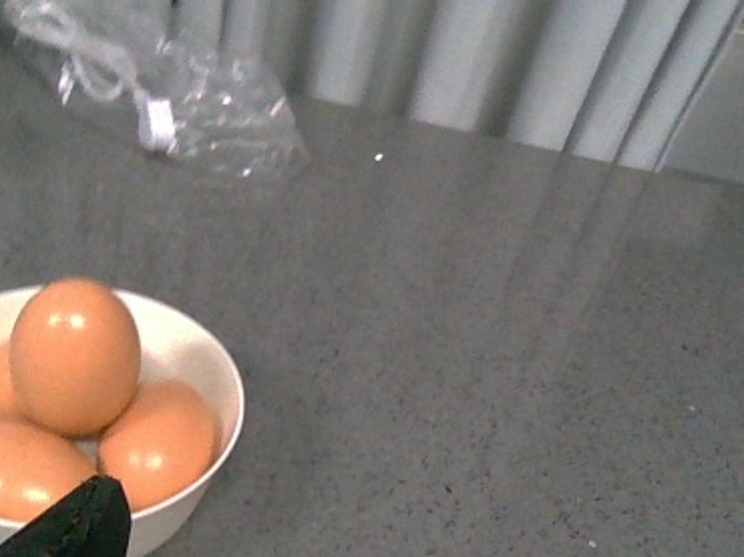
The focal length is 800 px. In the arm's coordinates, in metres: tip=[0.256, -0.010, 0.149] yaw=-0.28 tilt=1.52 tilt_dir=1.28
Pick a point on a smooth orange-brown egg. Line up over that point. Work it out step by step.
Smooth orange-brown egg: pixel (7, 469)
Spot straight below the gripper: below the image
Gap right in the image ≈ -0.101 m
Gap up in the image ≈ 0.112 m
Image right, in the arm's axes = (cos(yaw), sin(yaw)) = (cos(-0.28), sin(-0.28)) = (0.961, -0.276)
Image up, in the arm's axes = (-sin(yaw), cos(yaw)) = (0.276, 0.961)
Move = gap right × image right + gap up × image up = -0.101 × (0.961, -0.276) + 0.112 × (0.276, 0.961) = (-0.066, 0.136) m
Goal = tip + move = (0.256, -0.010) + (-0.066, 0.136) = (0.190, 0.126) m
Distance to move = √((-0.066)² + 0.136²) = 0.151 m
Already lined up (within 0.02 m)? 0.151 ≥ 0.02, so no
